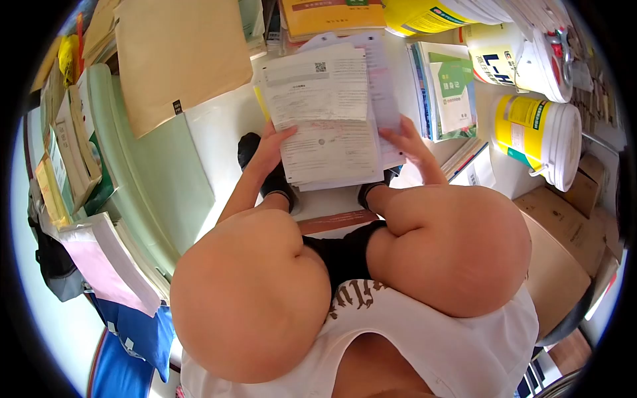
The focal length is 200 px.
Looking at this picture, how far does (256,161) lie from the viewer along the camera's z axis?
1.362 feet

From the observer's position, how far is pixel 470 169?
579 mm

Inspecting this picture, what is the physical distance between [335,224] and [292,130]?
1.033 feet

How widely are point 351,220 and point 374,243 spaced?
0.926 feet

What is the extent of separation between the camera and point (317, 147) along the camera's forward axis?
452 mm

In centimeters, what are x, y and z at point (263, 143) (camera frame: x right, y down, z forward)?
(-12.7, -11.9, 41.4)

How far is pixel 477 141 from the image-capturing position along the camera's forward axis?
22.15 inches

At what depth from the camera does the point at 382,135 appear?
1.385ft

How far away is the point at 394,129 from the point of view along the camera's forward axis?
0.406 metres

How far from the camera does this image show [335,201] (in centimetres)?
63.5

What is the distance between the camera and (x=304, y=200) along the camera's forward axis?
2.029 feet

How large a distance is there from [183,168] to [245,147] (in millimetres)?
179

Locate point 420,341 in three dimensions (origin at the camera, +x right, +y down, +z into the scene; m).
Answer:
(0.101, 0.148, 0.153)

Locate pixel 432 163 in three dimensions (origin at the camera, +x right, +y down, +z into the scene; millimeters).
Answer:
(240, -76, 392)

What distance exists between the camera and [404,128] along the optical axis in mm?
399
